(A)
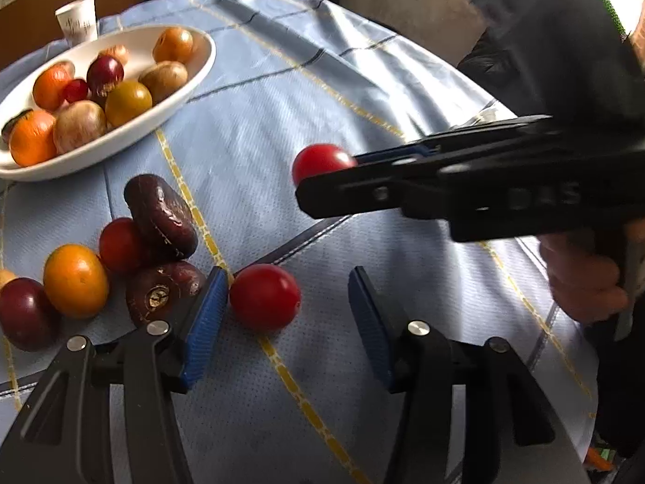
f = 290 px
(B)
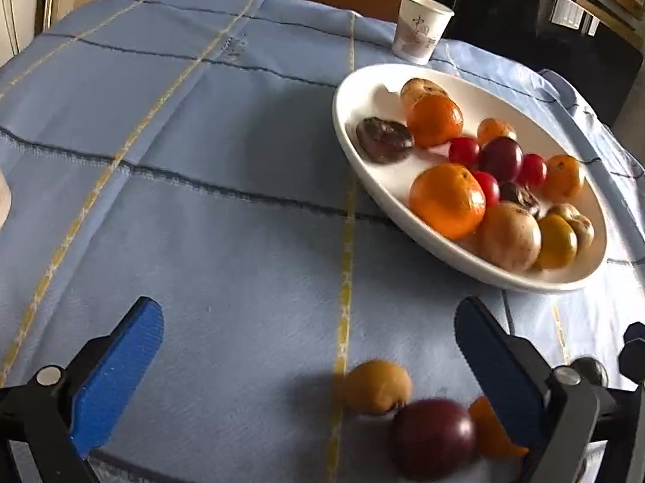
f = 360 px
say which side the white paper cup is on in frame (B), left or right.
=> Right.
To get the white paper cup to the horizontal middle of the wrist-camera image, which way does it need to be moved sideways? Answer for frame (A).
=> Right.
